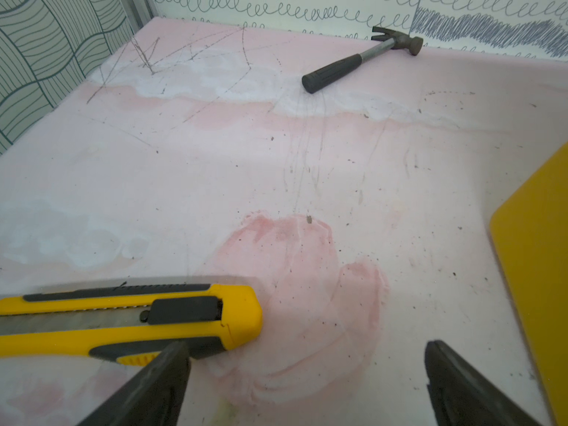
Relative to my gripper, is the hammer seen at (395,40) on the left or the right? -> Right.
What's the approach-axis offset to the hammer seen at (395,40) from the fingertips? Roughly is fine. -> 318 mm.
